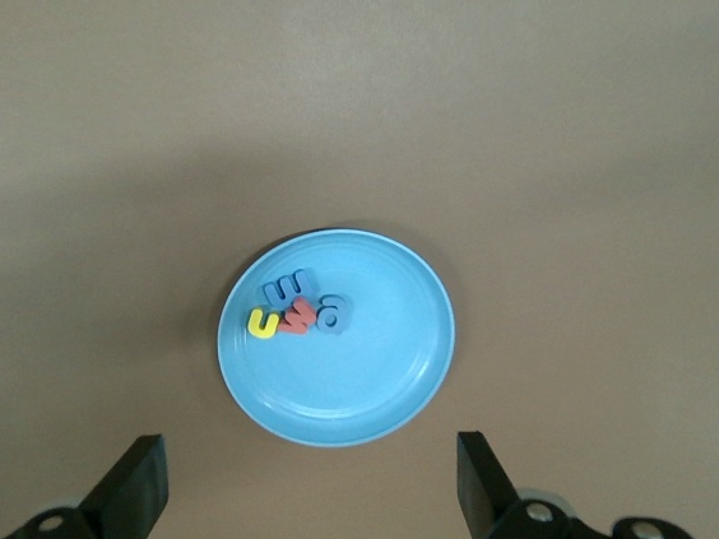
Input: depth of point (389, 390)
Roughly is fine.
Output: 18 in
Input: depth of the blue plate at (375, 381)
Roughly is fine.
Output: 18 in
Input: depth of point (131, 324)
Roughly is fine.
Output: 16 in
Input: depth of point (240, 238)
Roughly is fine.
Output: 16 in
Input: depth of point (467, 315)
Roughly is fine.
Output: 18 in
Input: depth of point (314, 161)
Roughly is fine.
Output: 15 in
